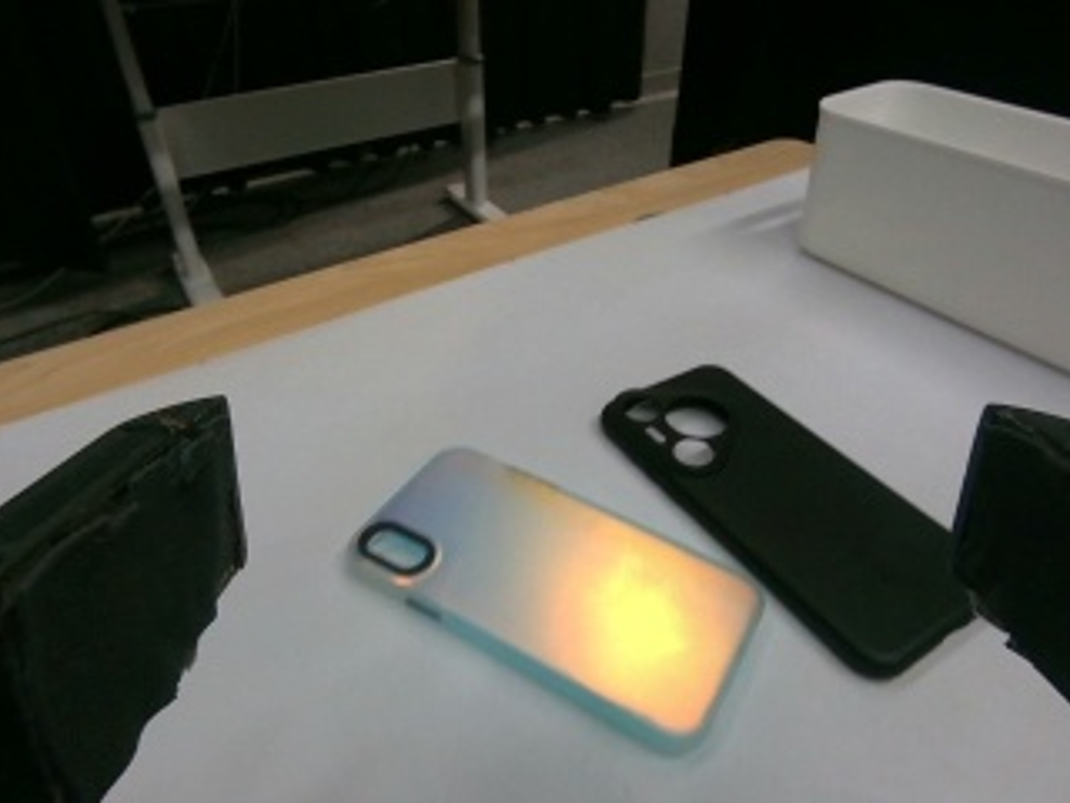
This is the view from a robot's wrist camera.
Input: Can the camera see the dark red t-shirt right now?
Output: No
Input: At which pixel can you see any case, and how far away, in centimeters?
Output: column 566, row 590, 26.5 centimeters
